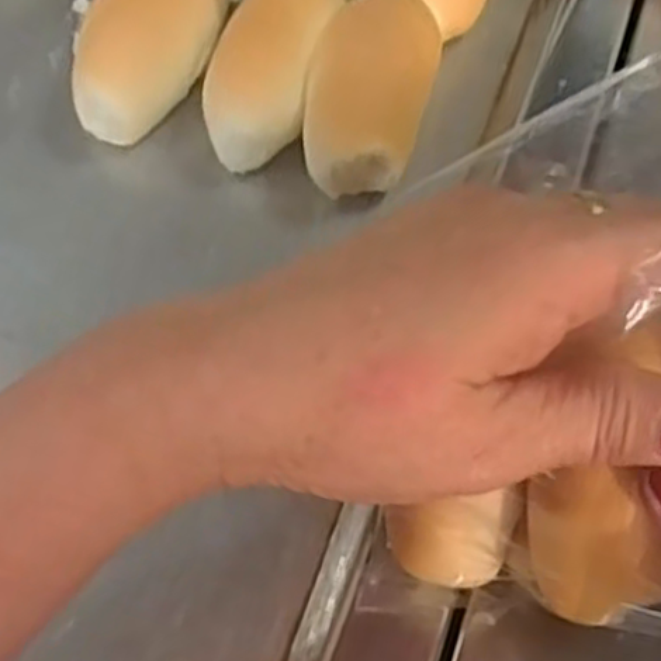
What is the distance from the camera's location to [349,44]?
0.370 metres

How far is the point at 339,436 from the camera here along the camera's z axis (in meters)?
0.197

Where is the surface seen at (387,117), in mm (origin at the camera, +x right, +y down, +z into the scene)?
(21, -74, 360)

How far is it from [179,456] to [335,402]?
1.33 inches

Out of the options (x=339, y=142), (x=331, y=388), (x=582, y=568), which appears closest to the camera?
(x=331, y=388)

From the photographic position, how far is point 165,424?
0.195 meters

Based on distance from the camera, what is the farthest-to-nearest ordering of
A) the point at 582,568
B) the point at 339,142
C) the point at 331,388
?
the point at 339,142
the point at 582,568
the point at 331,388

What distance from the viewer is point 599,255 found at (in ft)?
0.669

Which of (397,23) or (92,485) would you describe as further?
(397,23)

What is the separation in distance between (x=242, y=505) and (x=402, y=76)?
16.8cm

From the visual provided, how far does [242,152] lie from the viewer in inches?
14.58

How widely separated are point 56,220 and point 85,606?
15.7cm

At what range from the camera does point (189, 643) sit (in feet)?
0.903

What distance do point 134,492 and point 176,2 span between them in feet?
0.795

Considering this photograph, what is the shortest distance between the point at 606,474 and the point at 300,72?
0.201m

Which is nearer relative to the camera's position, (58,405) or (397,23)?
(58,405)

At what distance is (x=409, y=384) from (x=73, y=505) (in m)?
0.073

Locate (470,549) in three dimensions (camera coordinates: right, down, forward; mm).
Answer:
(38, 60, 260)

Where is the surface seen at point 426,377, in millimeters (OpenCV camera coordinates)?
(20, 10, 196)

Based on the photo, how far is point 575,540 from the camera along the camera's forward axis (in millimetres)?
239

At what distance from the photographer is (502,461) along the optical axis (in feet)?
0.672

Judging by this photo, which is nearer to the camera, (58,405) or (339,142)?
(58,405)

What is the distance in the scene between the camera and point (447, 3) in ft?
1.303
